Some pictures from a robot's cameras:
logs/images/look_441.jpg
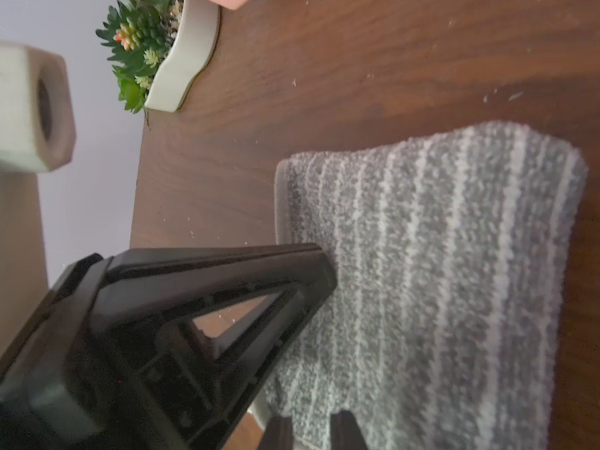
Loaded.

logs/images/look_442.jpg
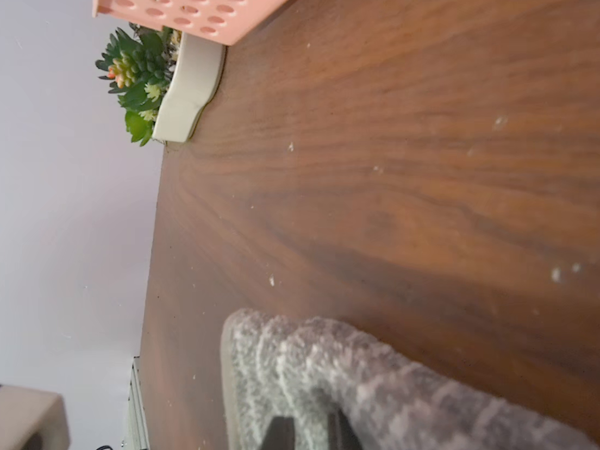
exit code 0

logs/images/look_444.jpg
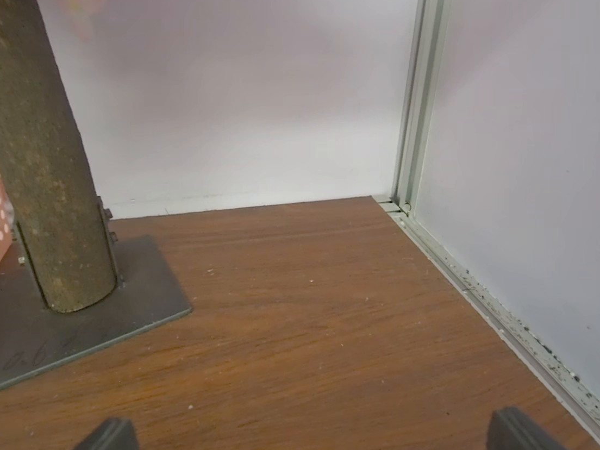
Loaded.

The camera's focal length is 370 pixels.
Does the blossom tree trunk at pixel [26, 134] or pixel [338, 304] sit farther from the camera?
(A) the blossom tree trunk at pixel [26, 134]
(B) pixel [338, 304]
(B) pixel [338, 304]
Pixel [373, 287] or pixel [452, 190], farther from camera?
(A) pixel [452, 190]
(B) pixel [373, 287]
(A) pixel [452, 190]
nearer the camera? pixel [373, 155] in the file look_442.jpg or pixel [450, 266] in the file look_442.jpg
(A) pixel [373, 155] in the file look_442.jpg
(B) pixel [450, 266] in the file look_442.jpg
(B) pixel [450, 266] in the file look_442.jpg
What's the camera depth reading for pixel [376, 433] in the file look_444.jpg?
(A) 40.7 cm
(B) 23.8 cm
(B) 23.8 cm
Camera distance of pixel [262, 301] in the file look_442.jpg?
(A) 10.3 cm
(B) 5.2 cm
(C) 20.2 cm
(C) 20.2 cm
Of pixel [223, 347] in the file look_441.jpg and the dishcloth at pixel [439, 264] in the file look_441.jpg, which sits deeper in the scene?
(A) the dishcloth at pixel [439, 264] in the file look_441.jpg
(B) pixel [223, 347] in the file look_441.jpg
(B) pixel [223, 347] in the file look_441.jpg
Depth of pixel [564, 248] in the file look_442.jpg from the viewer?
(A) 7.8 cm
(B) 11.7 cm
(A) 7.8 cm
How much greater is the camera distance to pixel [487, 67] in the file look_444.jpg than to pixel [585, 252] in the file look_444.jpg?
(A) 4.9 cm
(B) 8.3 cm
(B) 8.3 cm
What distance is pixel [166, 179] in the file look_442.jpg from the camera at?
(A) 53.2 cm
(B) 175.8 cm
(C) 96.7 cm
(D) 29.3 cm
(A) 53.2 cm
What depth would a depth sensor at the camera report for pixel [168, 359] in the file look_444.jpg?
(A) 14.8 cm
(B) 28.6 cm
(B) 28.6 cm
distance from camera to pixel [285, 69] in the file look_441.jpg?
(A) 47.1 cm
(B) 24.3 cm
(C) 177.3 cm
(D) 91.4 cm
(B) 24.3 cm
